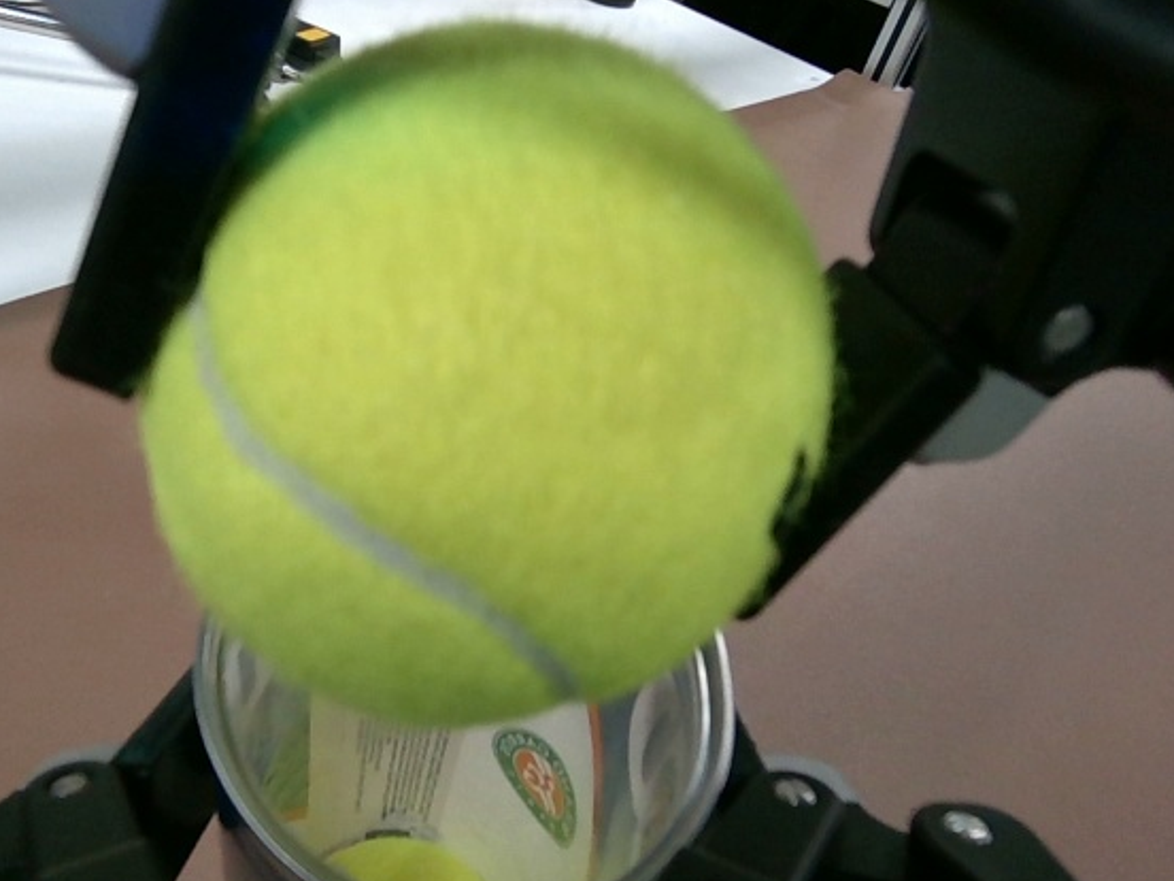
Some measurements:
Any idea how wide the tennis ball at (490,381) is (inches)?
2.6 in.
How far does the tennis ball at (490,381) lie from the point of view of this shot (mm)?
78 mm.
